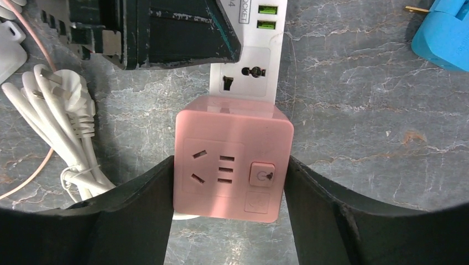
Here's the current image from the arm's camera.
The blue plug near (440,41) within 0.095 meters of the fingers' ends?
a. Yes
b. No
b.
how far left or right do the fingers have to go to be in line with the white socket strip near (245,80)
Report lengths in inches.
0.4 inches to the right.
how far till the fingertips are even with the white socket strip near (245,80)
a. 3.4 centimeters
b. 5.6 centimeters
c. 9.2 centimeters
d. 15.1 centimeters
b.
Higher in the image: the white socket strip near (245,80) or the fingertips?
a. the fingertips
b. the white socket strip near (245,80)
b.
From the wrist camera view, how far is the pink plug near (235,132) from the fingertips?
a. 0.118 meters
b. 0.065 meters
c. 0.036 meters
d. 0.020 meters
c.
